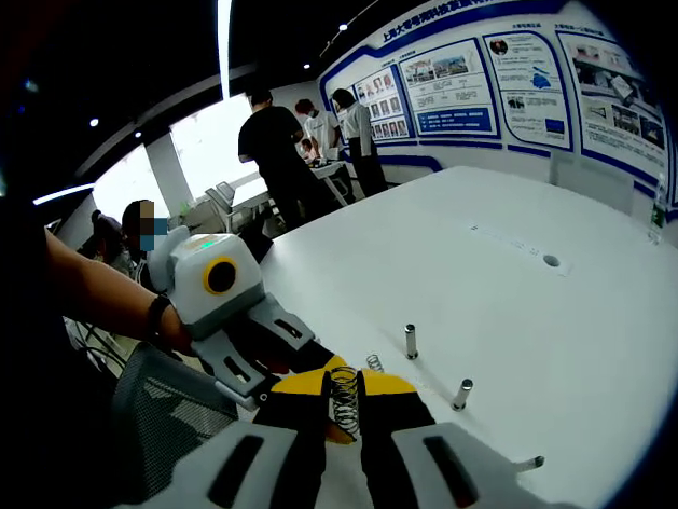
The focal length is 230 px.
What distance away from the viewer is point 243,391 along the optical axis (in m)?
0.114

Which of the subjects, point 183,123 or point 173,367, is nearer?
point 173,367

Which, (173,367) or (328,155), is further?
(328,155)

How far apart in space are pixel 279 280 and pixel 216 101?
4.620 metres

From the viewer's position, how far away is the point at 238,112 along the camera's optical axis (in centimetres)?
349.8

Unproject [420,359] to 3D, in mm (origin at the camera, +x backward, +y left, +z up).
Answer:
(-255, -104, -134)

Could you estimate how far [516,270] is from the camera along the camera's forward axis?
322mm

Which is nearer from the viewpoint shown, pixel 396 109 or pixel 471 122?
pixel 471 122

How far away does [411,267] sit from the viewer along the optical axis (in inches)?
16.64

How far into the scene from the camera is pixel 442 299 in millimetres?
331

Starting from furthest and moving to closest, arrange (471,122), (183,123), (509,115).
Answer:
(183,123) > (471,122) > (509,115)

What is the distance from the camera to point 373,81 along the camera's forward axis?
2.602 meters

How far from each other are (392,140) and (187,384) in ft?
11.638

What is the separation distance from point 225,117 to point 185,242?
4.703 m

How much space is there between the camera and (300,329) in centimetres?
16.6

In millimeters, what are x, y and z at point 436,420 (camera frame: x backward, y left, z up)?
(-180, -104, -177)

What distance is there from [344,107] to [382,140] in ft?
4.244

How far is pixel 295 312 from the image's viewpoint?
15.97 inches

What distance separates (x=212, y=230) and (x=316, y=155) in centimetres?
267.9

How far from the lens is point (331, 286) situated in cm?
44.8

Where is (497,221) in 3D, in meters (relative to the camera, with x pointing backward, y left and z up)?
(-0.476, -0.404, 0.088)

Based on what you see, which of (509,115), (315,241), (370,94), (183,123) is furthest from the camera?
(183,123)

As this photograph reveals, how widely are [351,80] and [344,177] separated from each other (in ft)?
6.828
